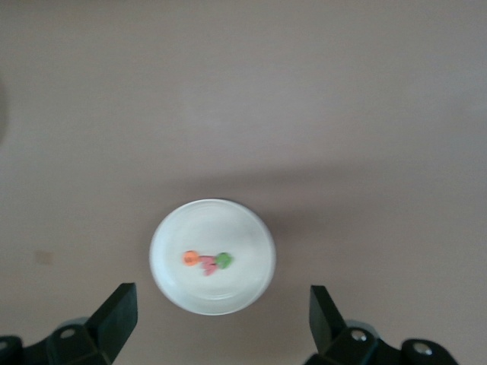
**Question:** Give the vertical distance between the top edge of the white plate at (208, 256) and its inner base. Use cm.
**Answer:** 1.9

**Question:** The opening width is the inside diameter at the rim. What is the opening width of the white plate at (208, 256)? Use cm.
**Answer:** 18.8

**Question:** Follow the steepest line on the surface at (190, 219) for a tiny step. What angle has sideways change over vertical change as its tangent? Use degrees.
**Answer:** 83

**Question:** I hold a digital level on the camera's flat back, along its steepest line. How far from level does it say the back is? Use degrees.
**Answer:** 8

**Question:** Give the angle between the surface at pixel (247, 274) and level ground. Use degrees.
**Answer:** 16

